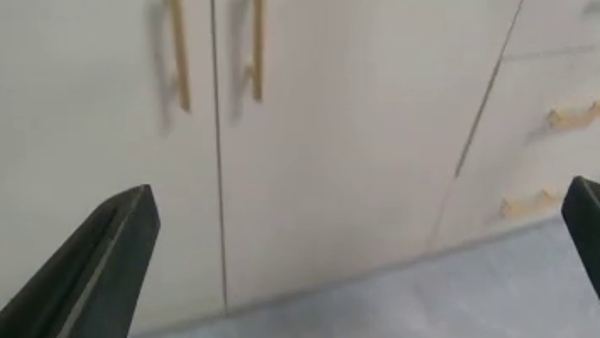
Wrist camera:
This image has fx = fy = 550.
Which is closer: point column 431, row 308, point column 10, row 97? point column 10, row 97
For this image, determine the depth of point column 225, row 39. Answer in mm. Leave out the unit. 559
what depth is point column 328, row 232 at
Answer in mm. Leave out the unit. 857
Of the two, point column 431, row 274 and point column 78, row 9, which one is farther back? point column 431, row 274
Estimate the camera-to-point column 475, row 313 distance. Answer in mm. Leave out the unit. 1065
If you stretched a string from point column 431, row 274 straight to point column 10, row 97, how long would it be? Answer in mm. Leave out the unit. 853
